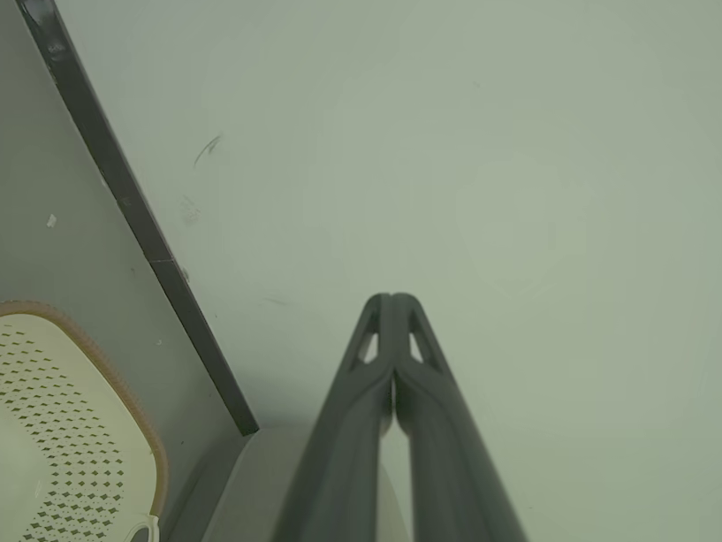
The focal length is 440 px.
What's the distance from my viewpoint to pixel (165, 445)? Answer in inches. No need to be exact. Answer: 27
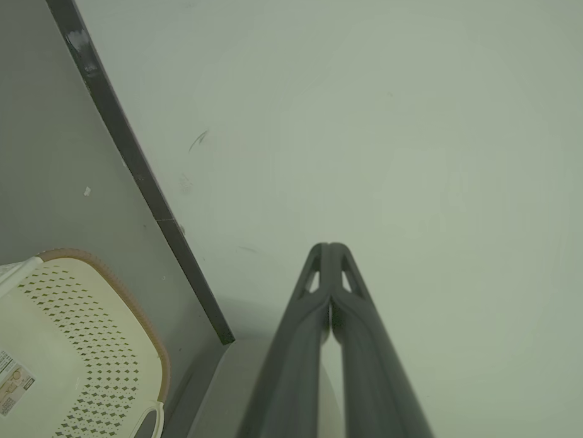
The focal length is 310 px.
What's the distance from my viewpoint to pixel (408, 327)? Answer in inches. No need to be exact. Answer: 28
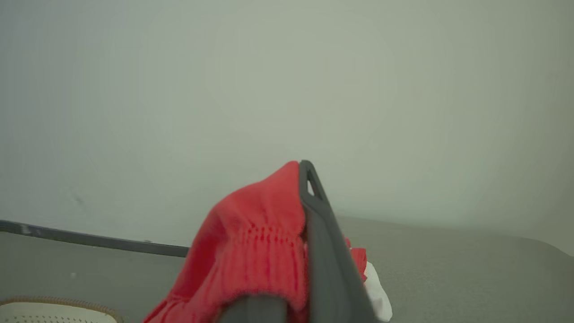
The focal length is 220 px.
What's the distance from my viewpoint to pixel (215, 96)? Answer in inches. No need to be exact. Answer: 20
